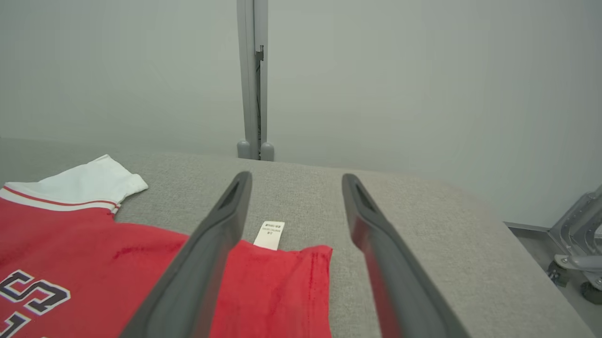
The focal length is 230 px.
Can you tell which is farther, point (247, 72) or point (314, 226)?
point (247, 72)

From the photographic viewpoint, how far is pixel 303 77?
21.77 inches

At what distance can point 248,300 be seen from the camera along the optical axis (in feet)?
0.61

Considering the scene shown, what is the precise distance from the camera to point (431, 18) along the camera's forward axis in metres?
0.46

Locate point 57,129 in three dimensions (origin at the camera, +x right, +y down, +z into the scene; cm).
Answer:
(-77.6, -11.8, 70.6)

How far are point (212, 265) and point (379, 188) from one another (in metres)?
0.32

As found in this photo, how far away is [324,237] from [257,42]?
47.1 centimetres

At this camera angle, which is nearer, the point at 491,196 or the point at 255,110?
the point at 255,110

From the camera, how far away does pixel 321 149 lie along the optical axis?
66.2 centimetres

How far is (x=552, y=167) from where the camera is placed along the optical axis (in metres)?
0.61

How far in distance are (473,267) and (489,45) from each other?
48.9cm

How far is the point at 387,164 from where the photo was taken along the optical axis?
666mm

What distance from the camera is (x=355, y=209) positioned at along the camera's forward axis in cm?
8.6

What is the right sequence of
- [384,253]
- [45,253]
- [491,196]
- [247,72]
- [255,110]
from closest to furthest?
[384,253] → [45,253] → [247,72] → [255,110] → [491,196]

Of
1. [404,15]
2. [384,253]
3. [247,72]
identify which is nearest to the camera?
[384,253]

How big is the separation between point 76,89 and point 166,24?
35.7 cm

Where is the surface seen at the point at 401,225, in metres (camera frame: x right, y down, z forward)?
(0.128, 0.073, 0.284)

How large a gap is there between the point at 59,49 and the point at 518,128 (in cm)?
119.9

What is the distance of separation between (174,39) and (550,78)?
86.6cm

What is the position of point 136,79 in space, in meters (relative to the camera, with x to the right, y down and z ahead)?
(-0.425, -0.228, 0.590)

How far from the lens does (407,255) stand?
2.67 inches

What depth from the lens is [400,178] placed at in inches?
15.07

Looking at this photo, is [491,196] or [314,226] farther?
[491,196]
